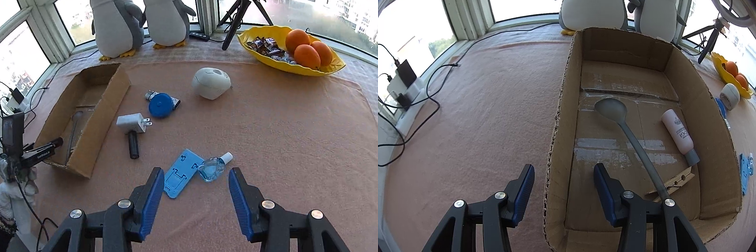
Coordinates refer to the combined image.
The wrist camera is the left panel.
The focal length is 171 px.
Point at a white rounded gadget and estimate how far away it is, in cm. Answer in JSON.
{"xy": [211, 86], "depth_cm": 29.2}
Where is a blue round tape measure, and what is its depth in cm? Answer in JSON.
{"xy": [160, 105], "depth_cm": 31.5}
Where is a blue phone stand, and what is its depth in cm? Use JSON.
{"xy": [179, 172], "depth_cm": 25.0}
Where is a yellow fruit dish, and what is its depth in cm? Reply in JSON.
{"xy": [330, 68], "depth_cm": 31.5}
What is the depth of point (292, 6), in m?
0.378
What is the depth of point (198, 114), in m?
0.315
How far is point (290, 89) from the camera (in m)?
0.324
